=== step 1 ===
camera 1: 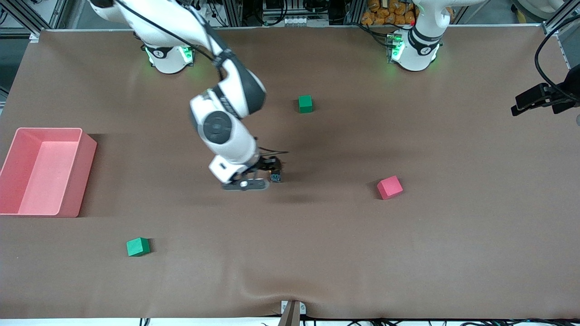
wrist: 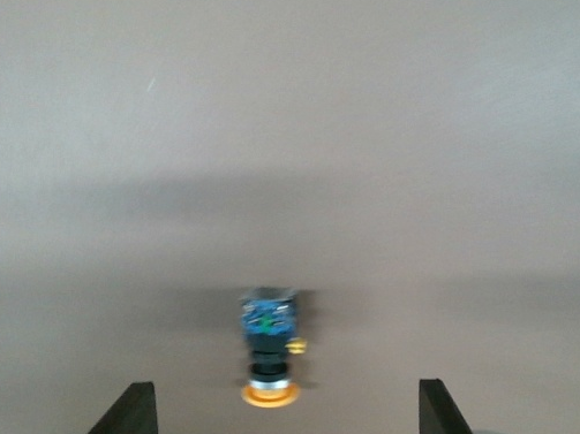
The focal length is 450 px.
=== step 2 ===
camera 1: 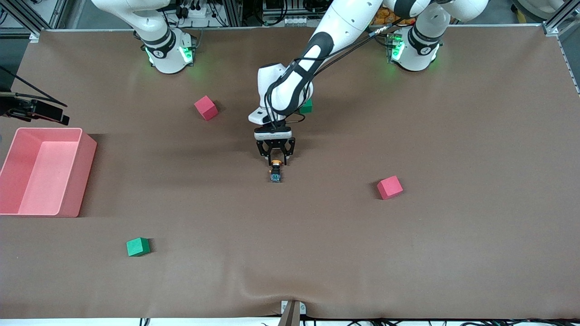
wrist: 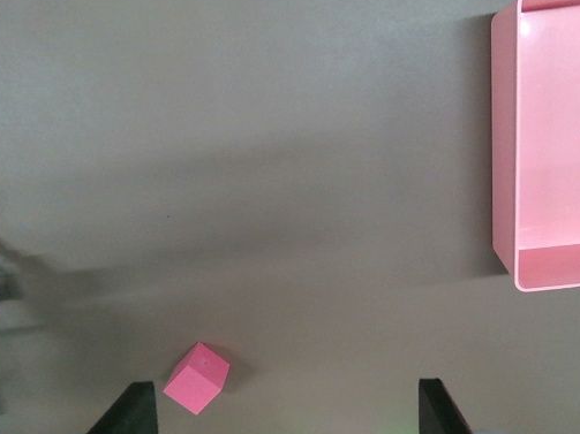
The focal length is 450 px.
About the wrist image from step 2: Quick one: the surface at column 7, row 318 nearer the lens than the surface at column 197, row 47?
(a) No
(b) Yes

(a) No

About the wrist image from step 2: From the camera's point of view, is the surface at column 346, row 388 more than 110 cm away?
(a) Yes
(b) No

(b) No

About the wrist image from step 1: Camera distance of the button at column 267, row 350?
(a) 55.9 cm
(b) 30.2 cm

(b) 30.2 cm

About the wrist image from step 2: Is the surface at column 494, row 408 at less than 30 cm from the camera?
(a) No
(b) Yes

(a) No

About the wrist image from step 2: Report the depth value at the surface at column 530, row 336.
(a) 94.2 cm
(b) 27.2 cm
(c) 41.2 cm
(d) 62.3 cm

(d) 62.3 cm

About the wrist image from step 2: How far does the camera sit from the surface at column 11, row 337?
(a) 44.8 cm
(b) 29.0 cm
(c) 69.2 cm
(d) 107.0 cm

(c) 69.2 cm

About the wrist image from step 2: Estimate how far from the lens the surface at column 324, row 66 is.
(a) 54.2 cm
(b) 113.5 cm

(a) 54.2 cm

